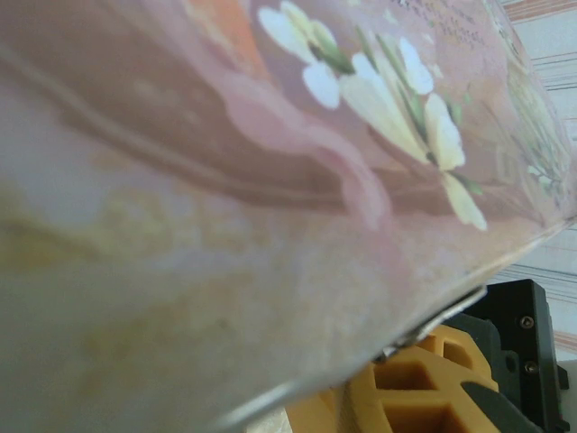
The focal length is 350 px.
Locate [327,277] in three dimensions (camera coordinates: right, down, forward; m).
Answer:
(0.011, 0.016, 0.087)

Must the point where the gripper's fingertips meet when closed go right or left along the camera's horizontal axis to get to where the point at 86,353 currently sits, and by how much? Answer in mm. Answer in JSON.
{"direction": "left", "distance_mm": 36}

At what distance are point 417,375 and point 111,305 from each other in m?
0.059

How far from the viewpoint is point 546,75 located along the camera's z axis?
519 millimetres

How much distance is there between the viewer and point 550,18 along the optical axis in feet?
1.652

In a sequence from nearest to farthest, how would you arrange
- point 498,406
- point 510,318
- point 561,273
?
point 498,406, point 510,318, point 561,273

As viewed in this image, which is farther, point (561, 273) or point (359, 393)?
point (561, 273)

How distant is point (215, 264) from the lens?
0.075 metres

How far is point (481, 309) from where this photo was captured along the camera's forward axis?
13.6 centimetres

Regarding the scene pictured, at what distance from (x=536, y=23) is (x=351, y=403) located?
0.661m

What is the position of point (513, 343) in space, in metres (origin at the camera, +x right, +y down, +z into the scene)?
(0.082, 0.046, 0.124)

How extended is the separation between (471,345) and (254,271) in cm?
7.9

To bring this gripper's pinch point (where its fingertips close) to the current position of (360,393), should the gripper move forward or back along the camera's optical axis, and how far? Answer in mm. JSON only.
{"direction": "back", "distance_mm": 34}

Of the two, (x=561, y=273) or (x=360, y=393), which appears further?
(x=561, y=273)

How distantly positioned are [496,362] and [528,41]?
59.5cm

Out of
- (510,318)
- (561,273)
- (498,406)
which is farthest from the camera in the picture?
(561,273)

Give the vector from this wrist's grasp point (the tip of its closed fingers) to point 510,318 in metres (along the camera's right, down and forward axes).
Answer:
(0.083, 0.004, 0.035)

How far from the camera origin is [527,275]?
0.594 m

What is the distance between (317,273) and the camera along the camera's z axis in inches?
3.40

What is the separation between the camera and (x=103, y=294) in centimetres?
6.4

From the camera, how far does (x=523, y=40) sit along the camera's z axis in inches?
20.82

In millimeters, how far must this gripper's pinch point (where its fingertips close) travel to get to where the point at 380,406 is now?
39

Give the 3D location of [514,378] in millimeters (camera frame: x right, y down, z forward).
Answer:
(76, 54, 115)

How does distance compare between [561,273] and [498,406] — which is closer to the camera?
[498,406]

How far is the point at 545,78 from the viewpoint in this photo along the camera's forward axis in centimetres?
52.0

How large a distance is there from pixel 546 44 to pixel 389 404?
649 mm
